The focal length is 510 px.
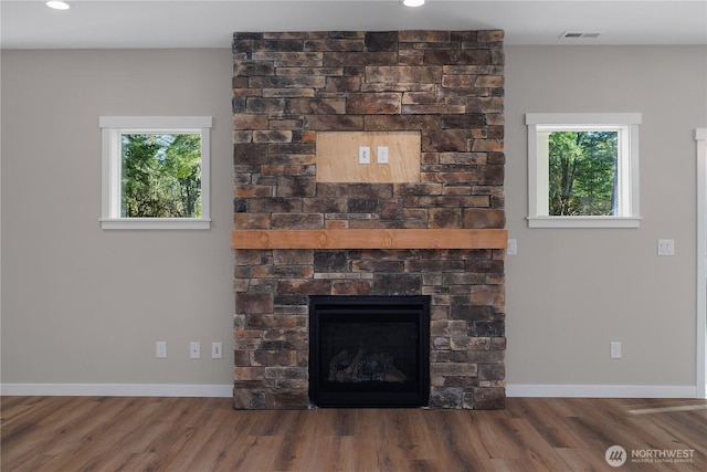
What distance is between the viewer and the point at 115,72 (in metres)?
3.98

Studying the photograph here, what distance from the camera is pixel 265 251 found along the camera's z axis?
143 inches

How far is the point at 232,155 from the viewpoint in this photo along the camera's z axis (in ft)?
13.0

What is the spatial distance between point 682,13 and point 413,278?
8.18ft

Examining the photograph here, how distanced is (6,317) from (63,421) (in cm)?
116

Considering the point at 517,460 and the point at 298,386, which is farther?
the point at 298,386

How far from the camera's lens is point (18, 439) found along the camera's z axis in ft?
10.1

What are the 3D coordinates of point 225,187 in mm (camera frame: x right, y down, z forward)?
(-994, -379, 3957)

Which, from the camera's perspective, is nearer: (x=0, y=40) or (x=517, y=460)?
(x=517, y=460)

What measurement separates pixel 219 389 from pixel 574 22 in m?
3.71

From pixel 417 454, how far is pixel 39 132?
3671mm

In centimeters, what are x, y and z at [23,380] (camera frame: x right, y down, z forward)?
(-258, 113, 398)

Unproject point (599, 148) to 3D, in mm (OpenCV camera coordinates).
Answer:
(1960, -696, 4051)

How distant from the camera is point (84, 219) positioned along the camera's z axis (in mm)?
3984

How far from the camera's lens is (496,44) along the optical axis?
360 centimetres

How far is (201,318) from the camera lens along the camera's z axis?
3959 millimetres

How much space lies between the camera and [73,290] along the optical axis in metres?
3.97

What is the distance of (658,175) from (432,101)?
1.88 metres

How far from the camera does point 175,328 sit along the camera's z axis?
396 centimetres

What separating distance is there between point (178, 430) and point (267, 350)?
768 millimetres

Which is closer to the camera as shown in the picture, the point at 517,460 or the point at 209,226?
the point at 517,460
